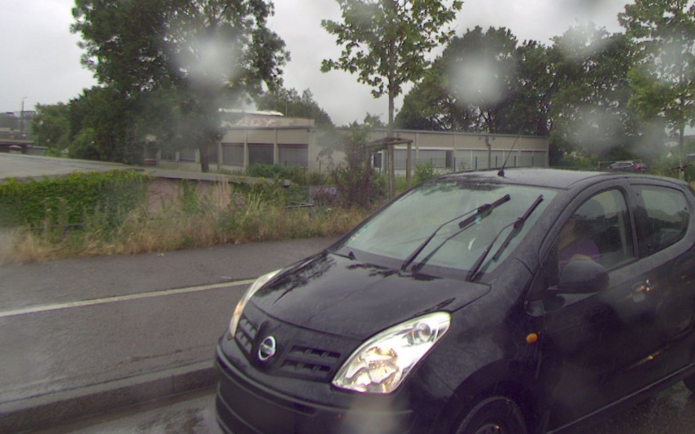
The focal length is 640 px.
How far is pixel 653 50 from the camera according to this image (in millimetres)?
20080

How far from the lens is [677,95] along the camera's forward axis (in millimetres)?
18944

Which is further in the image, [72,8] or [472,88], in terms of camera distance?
[472,88]

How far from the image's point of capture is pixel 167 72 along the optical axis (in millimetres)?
32783

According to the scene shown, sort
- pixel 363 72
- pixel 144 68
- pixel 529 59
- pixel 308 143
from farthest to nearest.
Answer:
pixel 529 59
pixel 308 143
pixel 144 68
pixel 363 72

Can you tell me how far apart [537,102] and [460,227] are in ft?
221

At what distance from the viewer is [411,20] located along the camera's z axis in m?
12.5

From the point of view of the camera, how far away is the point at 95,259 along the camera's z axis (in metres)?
7.59

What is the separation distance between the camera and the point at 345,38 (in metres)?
12.8

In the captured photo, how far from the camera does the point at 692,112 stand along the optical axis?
18.2 metres

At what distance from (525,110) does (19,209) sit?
59.6 metres

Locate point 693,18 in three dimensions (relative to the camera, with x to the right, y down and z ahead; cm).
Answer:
(1026, -564, 1804)

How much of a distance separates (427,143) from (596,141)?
77.5 feet

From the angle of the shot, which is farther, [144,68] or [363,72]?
[144,68]

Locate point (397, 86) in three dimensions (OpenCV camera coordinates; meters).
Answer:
(1.05, -2.62, 13.11)

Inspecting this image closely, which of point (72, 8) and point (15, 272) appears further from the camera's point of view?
point (72, 8)

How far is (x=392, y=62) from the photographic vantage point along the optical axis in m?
12.3

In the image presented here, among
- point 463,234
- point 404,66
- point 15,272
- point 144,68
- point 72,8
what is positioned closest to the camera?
point 463,234

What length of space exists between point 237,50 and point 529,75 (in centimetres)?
4498

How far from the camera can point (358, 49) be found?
1225 cm

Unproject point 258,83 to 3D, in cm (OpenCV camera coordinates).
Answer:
(-587, -852, 4185)

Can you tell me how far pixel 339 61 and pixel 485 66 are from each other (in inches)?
2414

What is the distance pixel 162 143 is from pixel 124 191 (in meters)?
20.7
